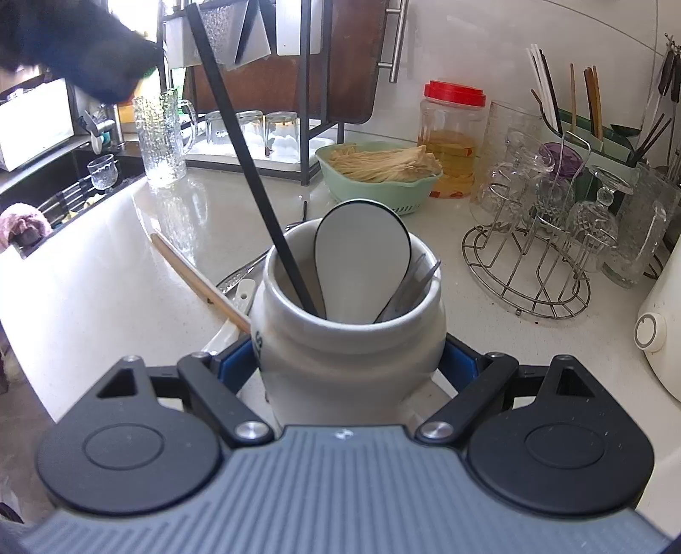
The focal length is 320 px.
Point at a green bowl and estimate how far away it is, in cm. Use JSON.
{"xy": [379, 188], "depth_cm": 32.3}
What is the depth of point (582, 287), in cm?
29.1
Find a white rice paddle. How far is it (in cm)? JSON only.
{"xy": [362, 260], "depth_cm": 12.3}
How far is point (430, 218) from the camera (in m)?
0.39
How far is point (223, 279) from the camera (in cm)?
28.9
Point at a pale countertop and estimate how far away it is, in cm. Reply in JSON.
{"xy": [107, 273], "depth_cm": 28.3}
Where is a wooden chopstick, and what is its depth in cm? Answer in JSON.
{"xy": [196, 277], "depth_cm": 27.8}
